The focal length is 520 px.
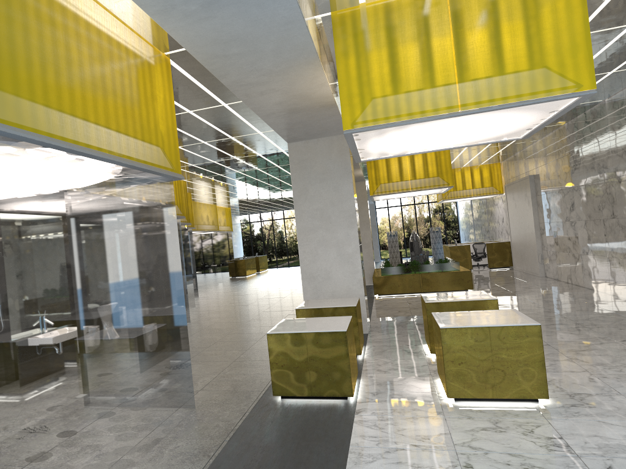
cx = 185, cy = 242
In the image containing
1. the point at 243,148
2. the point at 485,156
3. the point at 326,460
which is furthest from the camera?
the point at 485,156

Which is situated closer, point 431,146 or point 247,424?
point 247,424

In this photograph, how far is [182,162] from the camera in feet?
63.1

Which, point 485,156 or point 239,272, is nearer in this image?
point 485,156

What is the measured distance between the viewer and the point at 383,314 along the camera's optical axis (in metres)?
16.8

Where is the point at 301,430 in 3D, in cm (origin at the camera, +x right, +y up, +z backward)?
(159, -262, -725)

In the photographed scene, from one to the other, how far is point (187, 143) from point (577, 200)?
14.1m

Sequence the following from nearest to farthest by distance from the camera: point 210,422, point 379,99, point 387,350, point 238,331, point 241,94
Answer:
point 379,99 → point 210,422 → point 241,94 → point 387,350 → point 238,331

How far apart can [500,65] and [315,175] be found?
7420mm

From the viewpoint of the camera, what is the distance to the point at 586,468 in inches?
213

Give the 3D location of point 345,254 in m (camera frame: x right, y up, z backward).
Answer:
(4.27, -0.32, -14.03)

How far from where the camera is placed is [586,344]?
1054 centimetres

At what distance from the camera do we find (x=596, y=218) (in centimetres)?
1692

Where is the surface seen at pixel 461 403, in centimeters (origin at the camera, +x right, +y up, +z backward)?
(407, -239, -771)

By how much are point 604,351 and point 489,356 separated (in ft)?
13.9

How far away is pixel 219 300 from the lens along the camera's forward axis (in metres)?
26.5

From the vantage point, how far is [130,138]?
7151 mm

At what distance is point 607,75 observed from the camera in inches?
499

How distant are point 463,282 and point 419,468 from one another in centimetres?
1680

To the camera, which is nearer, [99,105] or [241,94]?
[99,105]

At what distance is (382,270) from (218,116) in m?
12.2

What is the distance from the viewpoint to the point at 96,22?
21.5 ft

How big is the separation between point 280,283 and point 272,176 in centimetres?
1016
